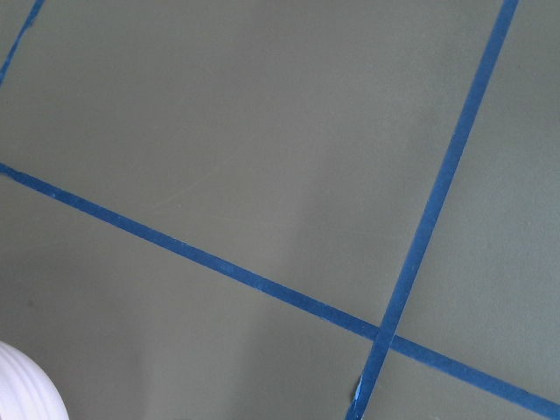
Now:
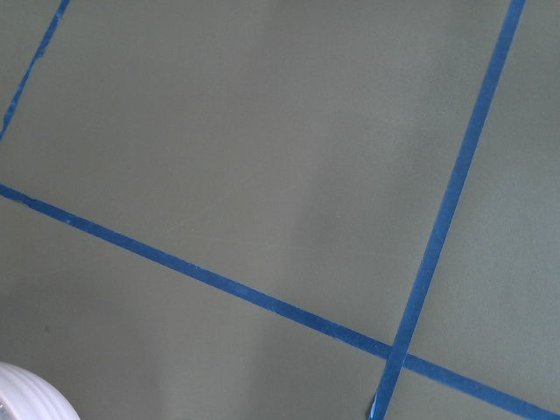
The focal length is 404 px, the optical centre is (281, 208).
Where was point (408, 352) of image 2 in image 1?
[395, 333]
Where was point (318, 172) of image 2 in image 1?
[309, 149]
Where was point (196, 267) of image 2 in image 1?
[182, 243]
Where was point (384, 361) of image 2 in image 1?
[371, 342]
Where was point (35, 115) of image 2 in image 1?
[22, 87]
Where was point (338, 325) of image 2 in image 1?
[325, 305]
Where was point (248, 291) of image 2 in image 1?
[234, 269]
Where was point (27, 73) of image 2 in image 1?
[16, 43]
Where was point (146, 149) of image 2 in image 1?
[134, 122]
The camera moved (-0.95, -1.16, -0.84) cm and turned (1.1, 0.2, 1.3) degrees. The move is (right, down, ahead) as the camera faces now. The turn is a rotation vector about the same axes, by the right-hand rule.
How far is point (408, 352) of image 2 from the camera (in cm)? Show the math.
In image 1: (395, 333)
Lens distortion: small
Corrected for the turn = (395, 333) rotated by (-1.1, -0.2, -1.3) degrees = (397, 339)
Disparity in y = 339 - 352 = -13 px
Pixels from centre = 339 - 208 = 131 px
Depth = (focal length × move down - pixels from centre × move ahead) / disparity = (404 × (-1.16) - 131 × (-0.84)) / (-13) = (-468.64 - (-110.04)) / (-13) = -358.6 / (-13) = 27.6 cm
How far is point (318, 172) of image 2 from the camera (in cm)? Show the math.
In image 1: (309, 149)
Lens distortion: small
Corrected for the turn = (309, 149) rotated by (-1.1, -0.2, -1.3) degrees = (306, 156)
Disparity in y = 156 - 172 = -16 px
Pixels from centre = 156 - 208 = -52 px
Depth = (focal length × move down - pixels from centre × move ahead) / disparity = (404 × (-1.16) - (-52) × (-0.84)) / (-16) = (-468.64 - 43.68) / (-16) = -512.32 / (-16) = 32.0 cm
